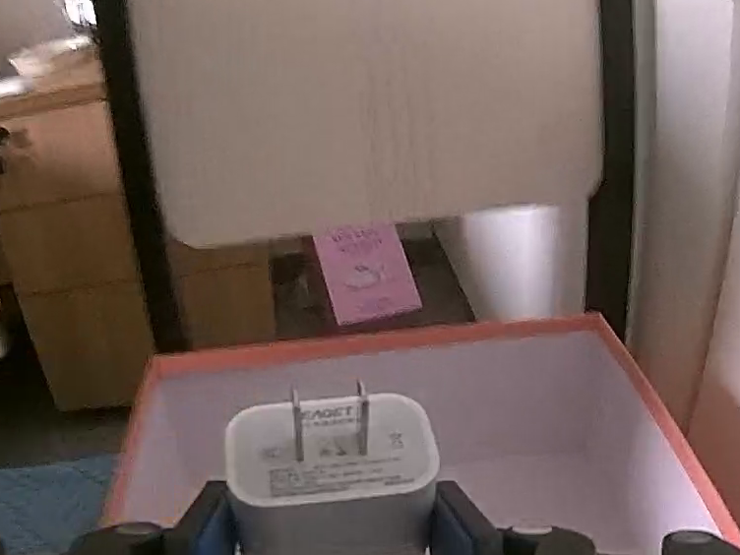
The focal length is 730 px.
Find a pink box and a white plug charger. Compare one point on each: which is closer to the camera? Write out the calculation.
Pink box: at (548, 421), depth ≈ 49.7 cm
White plug charger: at (329, 479), depth ≈ 11.7 cm
Comparison: 11.7 < 49.7
Answer: white plug charger
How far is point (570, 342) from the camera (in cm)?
48.2
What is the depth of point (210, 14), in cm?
38.8
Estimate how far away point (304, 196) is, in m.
0.444
